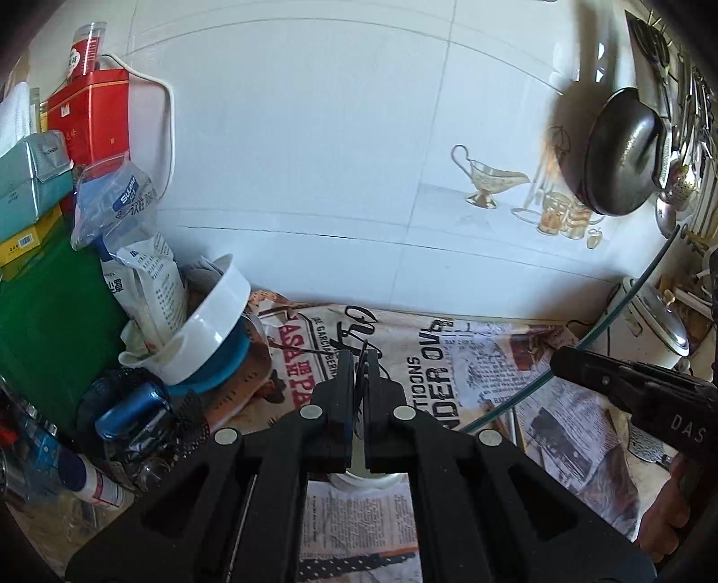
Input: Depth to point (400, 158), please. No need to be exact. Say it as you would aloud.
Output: Three hundred eleven millimetres.
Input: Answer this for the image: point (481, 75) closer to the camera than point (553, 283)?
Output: Yes.
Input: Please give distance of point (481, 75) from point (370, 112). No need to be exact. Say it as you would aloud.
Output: One hundred fifty millimetres.
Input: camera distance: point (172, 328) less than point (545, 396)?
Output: Yes.
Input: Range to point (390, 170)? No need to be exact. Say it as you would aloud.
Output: Three hundred twenty-one millimetres.
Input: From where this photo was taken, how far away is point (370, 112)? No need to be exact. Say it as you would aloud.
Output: Two hundred seventy-four millimetres.
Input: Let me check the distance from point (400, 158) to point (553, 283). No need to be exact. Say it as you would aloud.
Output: Three hundred eighty-eight millimetres.
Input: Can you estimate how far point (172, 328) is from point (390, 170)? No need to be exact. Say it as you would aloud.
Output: Three hundred fifteen millimetres.
